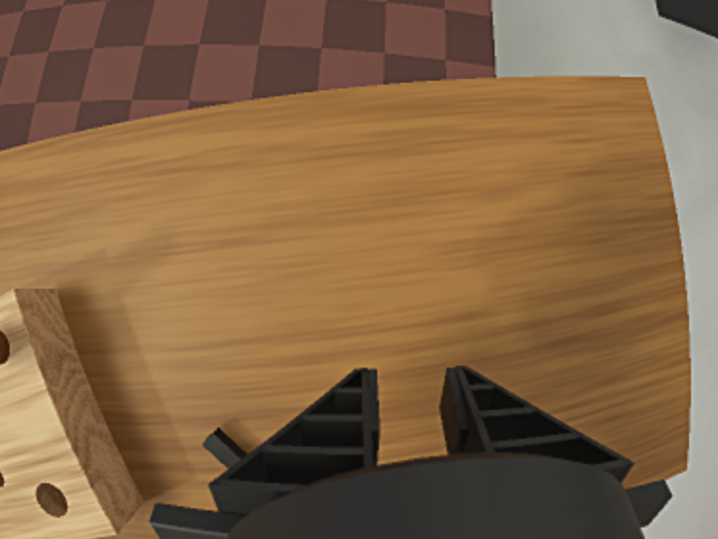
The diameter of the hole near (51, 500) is 1.8 centimetres.
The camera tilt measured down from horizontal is 86°.
